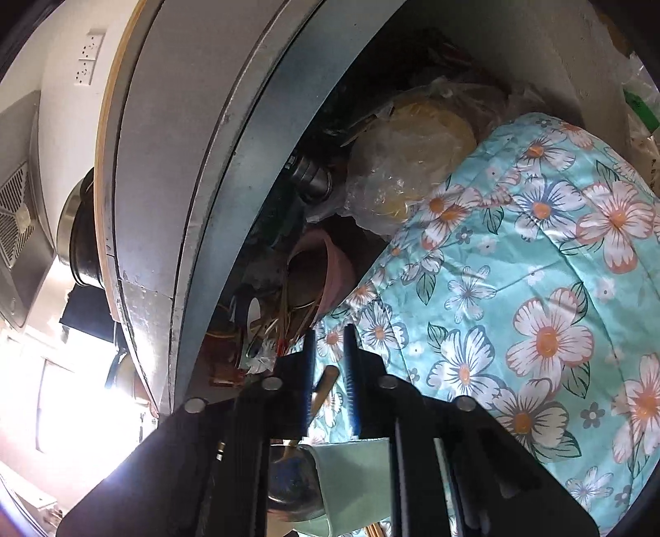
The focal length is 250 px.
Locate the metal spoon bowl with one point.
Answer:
[293,487]

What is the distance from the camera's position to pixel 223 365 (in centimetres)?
101.1

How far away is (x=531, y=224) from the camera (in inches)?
5.84

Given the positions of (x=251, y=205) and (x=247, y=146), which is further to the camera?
(x=251, y=205)

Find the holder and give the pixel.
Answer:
(351,474)

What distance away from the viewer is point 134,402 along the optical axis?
2.503 feet

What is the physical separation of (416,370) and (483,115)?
34.8 centimetres

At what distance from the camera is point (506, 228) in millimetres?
169

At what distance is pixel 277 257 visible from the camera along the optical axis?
708 mm

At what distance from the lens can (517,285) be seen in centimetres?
15.1

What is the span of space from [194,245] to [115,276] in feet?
0.324

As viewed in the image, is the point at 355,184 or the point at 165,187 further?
the point at 355,184

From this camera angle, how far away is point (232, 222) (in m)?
0.193

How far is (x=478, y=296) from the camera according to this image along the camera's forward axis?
7.06 inches

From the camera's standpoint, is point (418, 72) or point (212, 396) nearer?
point (418, 72)

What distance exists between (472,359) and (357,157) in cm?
27.8

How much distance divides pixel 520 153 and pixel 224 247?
0.285 meters

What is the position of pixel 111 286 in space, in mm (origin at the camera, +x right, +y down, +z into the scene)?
(-217, 14, 185)

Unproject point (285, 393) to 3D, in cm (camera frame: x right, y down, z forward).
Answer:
(-1.3, 3.8, 7.4)
